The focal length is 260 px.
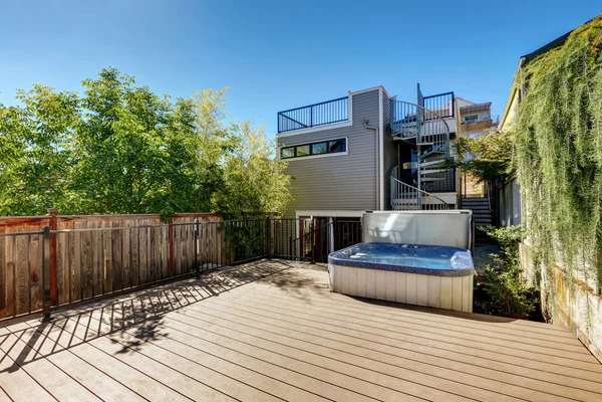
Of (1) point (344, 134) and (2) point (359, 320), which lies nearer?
(2) point (359, 320)

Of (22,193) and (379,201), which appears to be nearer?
(22,193)

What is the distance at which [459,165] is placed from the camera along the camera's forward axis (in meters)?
7.95

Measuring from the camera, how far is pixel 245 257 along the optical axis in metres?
6.61

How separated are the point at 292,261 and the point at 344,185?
359cm

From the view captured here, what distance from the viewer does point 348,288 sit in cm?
363

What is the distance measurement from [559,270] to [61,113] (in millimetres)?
7907

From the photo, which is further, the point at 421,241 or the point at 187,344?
the point at 421,241

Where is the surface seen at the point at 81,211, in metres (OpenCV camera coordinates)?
(-4.21, 0.20, 5.07)

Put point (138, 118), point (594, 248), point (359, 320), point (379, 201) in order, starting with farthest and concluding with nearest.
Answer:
point (379, 201), point (138, 118), point (359, 320), point (594, 248)

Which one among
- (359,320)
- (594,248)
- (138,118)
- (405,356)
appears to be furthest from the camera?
(138,118)

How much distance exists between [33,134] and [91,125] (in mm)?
902

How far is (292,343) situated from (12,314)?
3.33 metres

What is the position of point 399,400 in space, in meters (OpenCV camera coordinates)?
(0.58, 1.17, 1.55)

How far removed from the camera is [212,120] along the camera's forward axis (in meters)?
8.16

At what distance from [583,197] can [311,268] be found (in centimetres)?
404

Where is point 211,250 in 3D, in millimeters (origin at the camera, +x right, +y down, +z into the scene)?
(-1855, 1026, 5453)

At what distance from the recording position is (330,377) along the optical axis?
1.79m

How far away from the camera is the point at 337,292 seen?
3699 mm

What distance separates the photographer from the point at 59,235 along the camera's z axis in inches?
137

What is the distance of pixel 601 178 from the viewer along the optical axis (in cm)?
150

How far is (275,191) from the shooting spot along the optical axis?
24.0 feet

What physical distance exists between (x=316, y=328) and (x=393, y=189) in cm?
657
